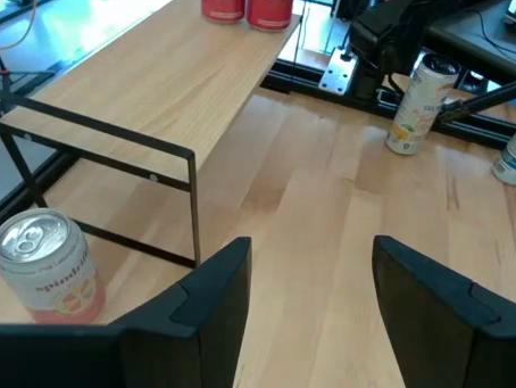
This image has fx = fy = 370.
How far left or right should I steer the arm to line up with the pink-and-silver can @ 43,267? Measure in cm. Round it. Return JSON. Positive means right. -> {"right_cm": -19}
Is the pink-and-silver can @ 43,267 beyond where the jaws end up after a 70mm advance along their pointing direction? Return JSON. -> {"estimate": true}
